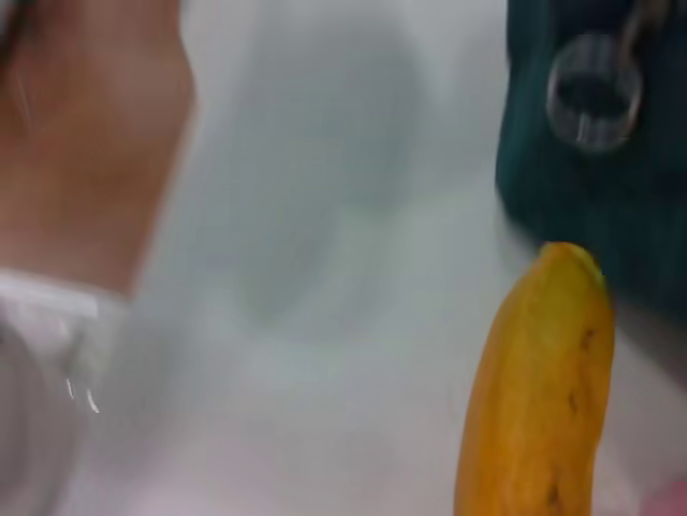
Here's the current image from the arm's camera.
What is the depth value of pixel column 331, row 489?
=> roughly 266 millimetres
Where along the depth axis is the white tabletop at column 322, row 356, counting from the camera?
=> roughly 287 millimetres
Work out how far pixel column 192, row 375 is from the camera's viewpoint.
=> roughly 282 millimetres
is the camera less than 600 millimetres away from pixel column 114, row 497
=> yes
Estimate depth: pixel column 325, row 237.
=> roughly 308 millimetres
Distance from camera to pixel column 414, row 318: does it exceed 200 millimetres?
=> yes
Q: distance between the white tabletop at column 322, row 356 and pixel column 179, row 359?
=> roughly 62 millimetres
